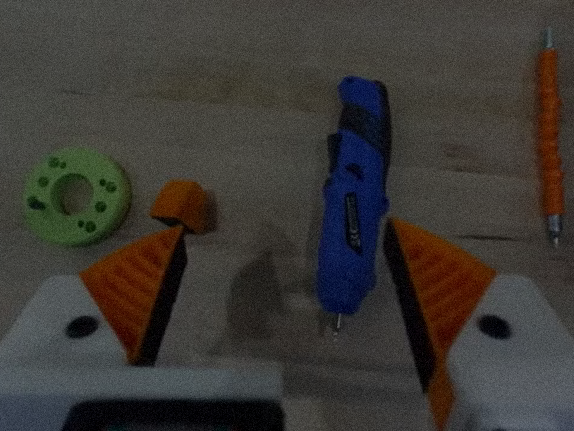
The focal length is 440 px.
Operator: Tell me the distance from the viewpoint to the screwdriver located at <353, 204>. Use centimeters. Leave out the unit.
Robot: 35
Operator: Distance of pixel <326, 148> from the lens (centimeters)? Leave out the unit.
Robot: 41
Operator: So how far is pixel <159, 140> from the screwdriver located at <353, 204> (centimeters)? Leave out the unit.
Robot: 19
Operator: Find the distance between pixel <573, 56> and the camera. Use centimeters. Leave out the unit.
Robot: 43
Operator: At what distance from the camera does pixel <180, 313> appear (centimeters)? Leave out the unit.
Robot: 38
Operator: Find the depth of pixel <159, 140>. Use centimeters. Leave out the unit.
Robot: 41
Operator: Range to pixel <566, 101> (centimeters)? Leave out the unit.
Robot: 42
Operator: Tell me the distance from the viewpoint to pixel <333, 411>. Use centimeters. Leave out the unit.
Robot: 37
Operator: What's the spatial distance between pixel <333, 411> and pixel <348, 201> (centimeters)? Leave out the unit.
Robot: 17
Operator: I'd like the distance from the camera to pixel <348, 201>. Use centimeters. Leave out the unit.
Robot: 35
